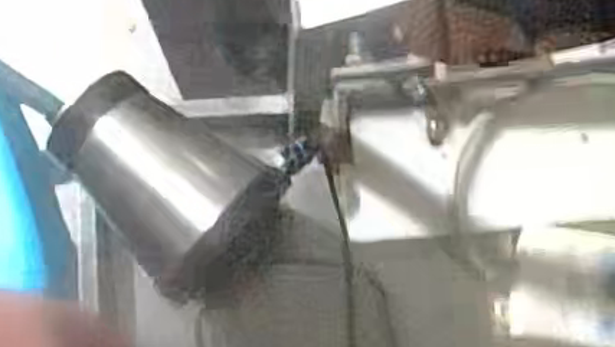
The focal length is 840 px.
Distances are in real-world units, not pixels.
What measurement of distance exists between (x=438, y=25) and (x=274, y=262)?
0.679 ft

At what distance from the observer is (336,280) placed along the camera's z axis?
56.7 cm

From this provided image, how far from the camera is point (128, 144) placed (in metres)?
0.498

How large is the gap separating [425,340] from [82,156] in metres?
0.251

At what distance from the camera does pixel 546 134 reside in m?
0.588

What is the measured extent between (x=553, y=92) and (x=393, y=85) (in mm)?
116

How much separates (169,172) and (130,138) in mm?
31

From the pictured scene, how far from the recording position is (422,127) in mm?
582

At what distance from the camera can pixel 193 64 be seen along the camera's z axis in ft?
2.671

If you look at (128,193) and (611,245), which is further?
(611,245)

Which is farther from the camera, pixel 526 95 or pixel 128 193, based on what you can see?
pixel 526 95

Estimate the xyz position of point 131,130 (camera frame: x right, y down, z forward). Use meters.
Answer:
(-0.104, -0.026, 0.499)

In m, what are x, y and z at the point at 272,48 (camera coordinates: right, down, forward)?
(-0.033, -0.120, 0.800)

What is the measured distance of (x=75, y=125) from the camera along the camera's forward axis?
0.506 metres

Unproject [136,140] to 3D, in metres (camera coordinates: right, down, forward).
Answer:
(-0.102, -0.020, 0.498)

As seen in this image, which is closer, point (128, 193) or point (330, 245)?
point (128, 193)

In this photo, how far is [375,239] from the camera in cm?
57.3

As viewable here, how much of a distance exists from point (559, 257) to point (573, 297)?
2.8 cm

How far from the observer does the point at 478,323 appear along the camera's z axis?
565 mm

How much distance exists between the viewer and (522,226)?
57.9cm

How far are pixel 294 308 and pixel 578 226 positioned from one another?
0.202 meters
